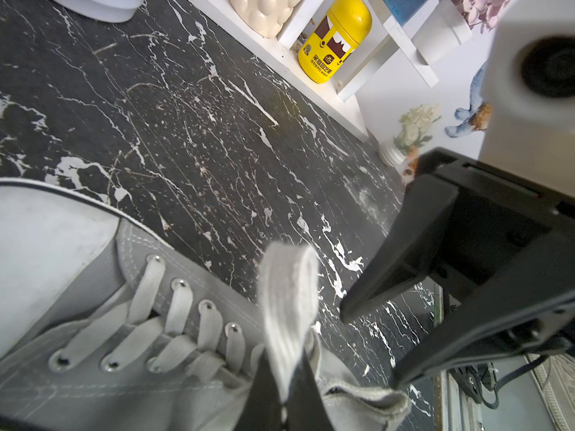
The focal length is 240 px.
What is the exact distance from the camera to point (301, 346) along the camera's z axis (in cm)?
7.8

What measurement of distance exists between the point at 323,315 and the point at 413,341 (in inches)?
6.63

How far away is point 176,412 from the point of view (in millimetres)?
112

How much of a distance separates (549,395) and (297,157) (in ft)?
2.409

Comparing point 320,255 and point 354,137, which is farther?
point 354,137

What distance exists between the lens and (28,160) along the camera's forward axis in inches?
5.22

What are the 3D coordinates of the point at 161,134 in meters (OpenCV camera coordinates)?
(-0.104, -0.063, 0.197)

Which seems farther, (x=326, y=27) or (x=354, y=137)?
(x=354, y=137)

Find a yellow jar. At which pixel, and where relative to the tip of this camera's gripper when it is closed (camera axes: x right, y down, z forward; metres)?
[335,40], offset (0.077, -0.309, 0.282)

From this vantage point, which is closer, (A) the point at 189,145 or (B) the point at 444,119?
(A) the point at 189,145

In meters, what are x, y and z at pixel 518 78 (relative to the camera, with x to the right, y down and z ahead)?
(0.092, -0.052, 0.096)

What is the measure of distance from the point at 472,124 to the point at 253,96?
51.2 cm

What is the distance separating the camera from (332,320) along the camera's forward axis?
23.7 centimetres

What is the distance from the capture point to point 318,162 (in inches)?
13.91

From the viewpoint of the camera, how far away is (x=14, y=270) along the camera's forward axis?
91 mm

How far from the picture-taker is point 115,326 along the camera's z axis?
0.313ft

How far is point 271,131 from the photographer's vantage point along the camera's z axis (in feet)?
1.009

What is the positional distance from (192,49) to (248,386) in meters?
0.312
